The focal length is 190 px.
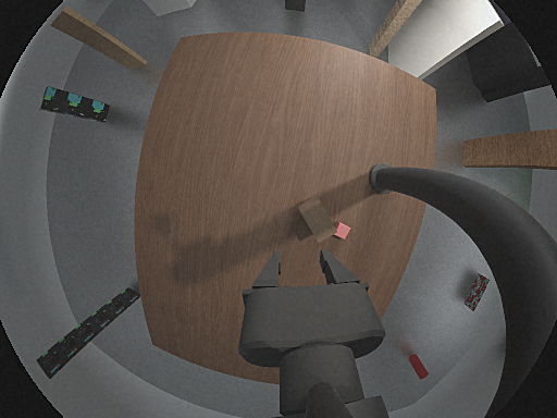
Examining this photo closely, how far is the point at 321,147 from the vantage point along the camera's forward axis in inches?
19.16

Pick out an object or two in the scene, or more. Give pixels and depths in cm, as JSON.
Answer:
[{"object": "block", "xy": [318, 219], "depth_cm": 43.7}]

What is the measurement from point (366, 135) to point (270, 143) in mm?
280

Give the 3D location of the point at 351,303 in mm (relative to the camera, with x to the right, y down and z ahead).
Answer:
(48, 62, 106)

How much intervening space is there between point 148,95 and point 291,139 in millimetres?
1686

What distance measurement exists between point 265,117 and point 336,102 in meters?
0.21

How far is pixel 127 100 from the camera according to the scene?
1221 millimetres

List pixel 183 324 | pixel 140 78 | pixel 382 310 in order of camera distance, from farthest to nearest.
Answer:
pixel 140 78 > pixel 183 324 > pixel 382 310

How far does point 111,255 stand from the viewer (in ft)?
4.89

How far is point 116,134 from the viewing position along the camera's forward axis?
50.35 inches

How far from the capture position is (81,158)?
1338 millimetres

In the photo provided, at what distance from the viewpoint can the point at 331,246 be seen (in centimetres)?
52.8

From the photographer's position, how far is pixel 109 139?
1290 millimetres

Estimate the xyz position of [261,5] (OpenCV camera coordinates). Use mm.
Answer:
(-163, -1963, 1022)

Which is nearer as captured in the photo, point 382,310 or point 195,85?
point 195,85

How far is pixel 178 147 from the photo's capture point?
0.50 m

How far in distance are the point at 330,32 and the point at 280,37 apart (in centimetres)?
124.1

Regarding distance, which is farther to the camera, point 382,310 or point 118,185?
point 118,185
